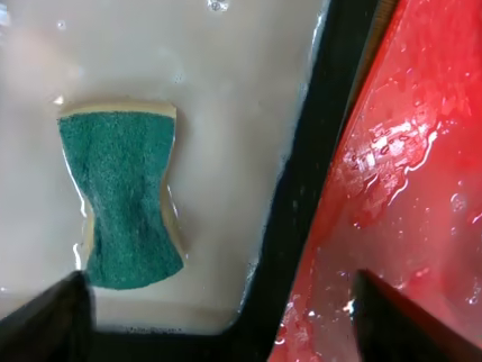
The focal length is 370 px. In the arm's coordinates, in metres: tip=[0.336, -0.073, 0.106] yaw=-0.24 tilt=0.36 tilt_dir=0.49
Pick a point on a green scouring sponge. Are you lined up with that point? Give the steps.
Green scouring sponge: at (124, 198)
Where the gripper would land: (167, 178)
Gap right in the image ≈ -0.023 m
Gap up in the image ≈ -0.003 m
Image right, in the arm's axes = (cos(yaw), sin(yaw)) = (cos(-0.24), sin(-0.24)) = (0.971, -0.238)
Image up, in the arm's axes = (-sin(yaw), cos(yaw)) = (0.238, 0.971)
Move = gap right · image right + gap up · image up = -0.023 · (0.971, -0.238) + (-0.003) · (0.238, 0.971) = (-0.023, 0.003) m
Goal = tip + move = (0.336, -0.073) + (-0.023, 0.003) = (0.313, -0.070) m
Distance to move = √((-0.023)² + 0.003²) = 0.023 m
Lined up (within 0.02 m)? 0.023 ≥ 0.02, so no
